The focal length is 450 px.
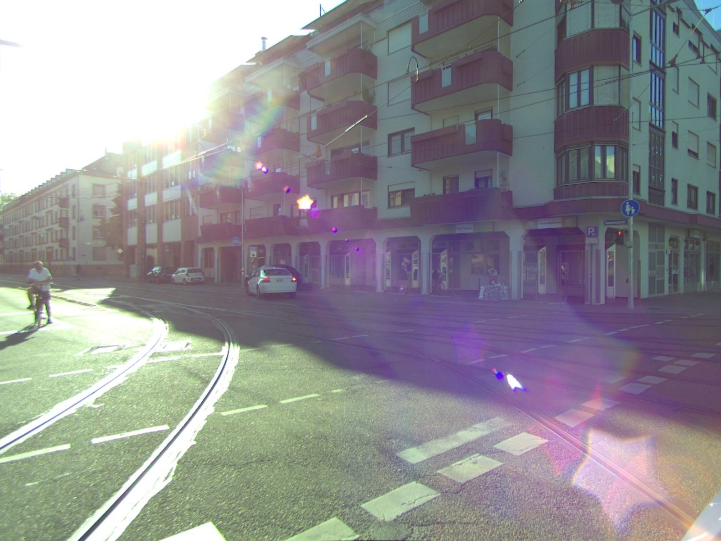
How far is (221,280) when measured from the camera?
138 ft

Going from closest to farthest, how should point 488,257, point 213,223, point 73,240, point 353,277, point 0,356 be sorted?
point 0,356, point 488,257, point 353,277, point 213,223, point 73,240

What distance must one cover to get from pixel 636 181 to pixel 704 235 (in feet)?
27.4

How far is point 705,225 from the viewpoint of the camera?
22.7 meters

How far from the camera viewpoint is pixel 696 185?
24263mm

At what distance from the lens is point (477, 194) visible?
62.3ft

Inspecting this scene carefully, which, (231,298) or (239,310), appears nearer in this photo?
(239,310)

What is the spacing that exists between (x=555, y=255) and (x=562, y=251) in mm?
580

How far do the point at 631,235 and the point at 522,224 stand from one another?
5.13m

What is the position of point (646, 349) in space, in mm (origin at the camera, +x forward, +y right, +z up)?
(7687, 5037, -1333)

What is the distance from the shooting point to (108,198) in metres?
72.1

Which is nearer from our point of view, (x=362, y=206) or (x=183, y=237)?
(x=362, y=206)

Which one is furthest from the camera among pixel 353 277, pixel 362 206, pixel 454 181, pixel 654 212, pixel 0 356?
pixel 353 277

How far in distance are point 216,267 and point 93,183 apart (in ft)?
146

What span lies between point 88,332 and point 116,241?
205 feet

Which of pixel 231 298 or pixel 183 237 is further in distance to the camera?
pixel 183 237

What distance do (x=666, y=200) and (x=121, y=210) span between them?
5652cm

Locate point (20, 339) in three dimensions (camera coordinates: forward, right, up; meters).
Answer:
(10.42, -7.64, -1.50)

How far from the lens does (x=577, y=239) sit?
22.2m

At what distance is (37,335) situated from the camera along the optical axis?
434 inches

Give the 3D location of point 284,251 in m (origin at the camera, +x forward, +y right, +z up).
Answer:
(38.58, -6.47, 1.55)

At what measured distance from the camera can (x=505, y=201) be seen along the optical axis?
1862cm

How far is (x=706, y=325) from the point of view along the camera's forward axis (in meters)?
10.6
